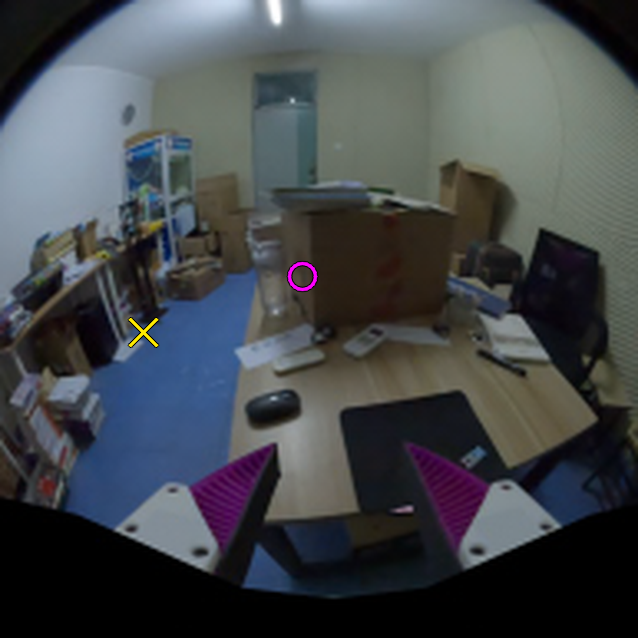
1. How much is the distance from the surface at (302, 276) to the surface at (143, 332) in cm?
around 211 cm
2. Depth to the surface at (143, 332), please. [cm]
around 223 cm
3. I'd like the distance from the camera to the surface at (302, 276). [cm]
around 79 cm
